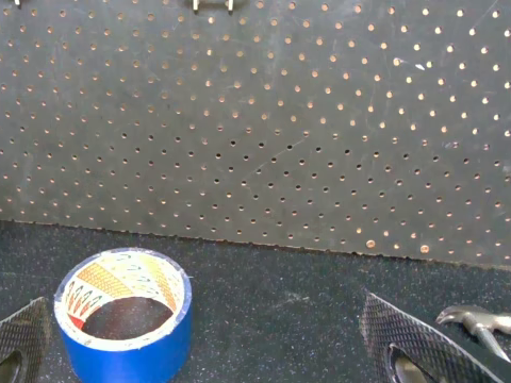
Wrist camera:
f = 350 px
Which side edge of the image, right or left, would the tape roll reach if pushed sideways along the longest route out?
right
To line up the gripper with the tape roll, which way, left or right, should the tape roll be moved in the camera's view?
right
